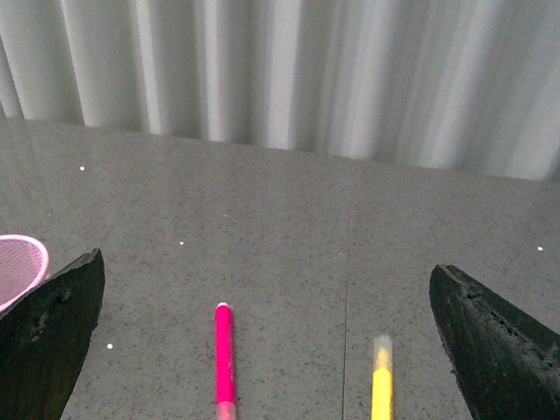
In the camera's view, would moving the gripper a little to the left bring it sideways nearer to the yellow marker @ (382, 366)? No.
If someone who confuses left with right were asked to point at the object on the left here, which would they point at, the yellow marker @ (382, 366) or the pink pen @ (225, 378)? The yellow marker.
